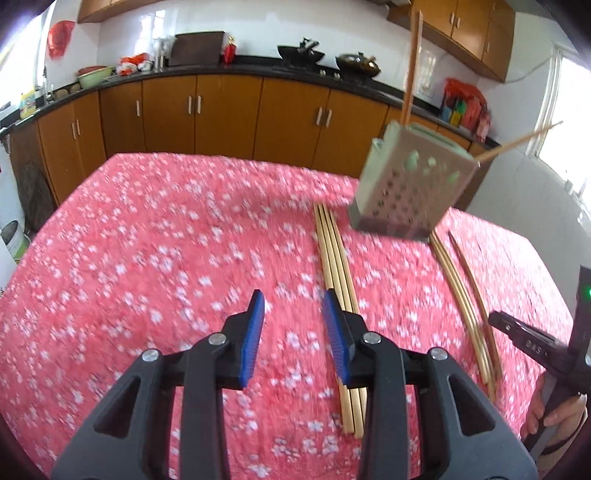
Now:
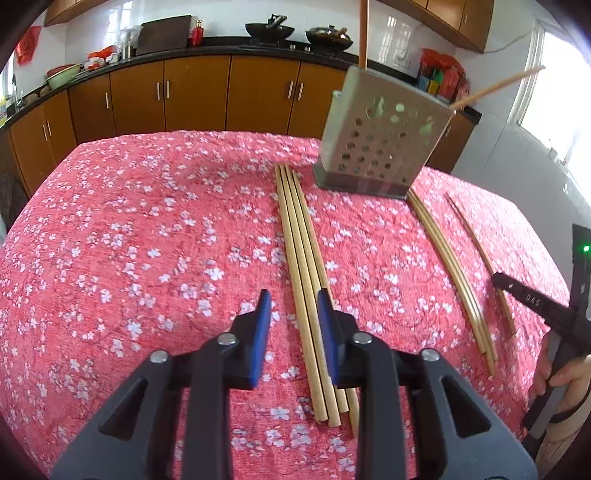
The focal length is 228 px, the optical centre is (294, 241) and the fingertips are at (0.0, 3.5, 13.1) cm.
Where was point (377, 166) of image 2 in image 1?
[406, 212]
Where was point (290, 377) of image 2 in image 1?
[325, 397]
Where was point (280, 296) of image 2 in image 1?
[321, 329]
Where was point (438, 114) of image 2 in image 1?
[464, 167]
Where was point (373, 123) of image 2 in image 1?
[407, 175]
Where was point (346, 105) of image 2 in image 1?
[385, 158]
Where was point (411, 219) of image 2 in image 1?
[432, 261]
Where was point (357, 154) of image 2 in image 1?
[390, 202]
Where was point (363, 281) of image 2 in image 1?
[388, 318]
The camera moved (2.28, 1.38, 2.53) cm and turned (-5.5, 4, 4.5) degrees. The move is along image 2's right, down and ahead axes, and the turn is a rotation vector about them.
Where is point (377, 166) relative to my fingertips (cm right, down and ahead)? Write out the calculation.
In image 1: (406, 212)
Lens distortion: too large to triangulate
Depth by eye ≈ 23.0 cm
Right of the camera ≈ 9.1 cm
Down from the camera ≈ -8.3 cm
Offset = (right, down, depth) - fingertips = (9.1, -8.3, 23.0) - (0.0, 3.5, 13.1) = (9.1, -11.8, 9.9) cm
Would closing now pinch that exact spot? no
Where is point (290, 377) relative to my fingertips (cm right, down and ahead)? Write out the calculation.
In image 1: (325, 397)
Lens distortion: too large to triangulate
Depth by eye ≈ 11.5 cm
Right of the camera ≈ -0.3 cm
Down from the camera ≈ 8.0 cm
Offset = (right, down, depth) - fingertips = (-0.3, 8.0, 11.5) - (0.0, 3.5, 13.1) = (-0.3, 4.5, -1.6) cm
Would closing now pinch that exact spot? no
